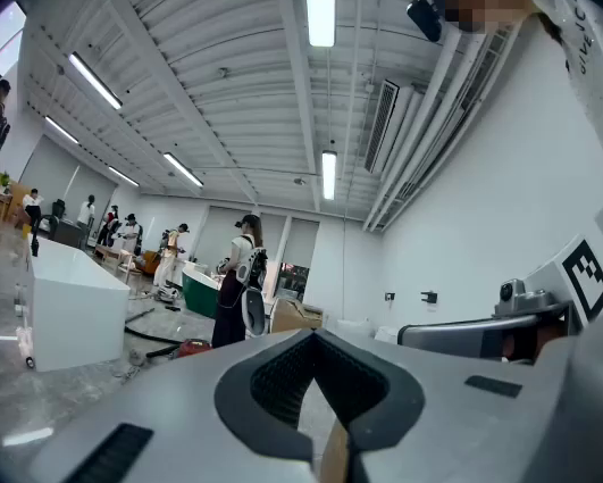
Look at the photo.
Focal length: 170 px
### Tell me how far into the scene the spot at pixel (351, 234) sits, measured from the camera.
The camera is 4.083 meters from the spot at pixel (351, 234).

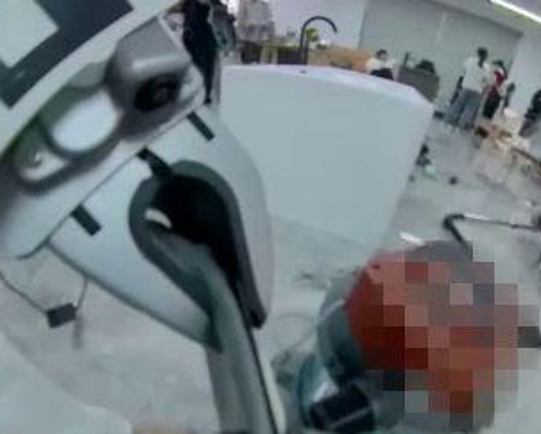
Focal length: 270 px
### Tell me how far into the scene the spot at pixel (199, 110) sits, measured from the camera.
The camera is 0.128 meters from the spot at pixel (199, 110).

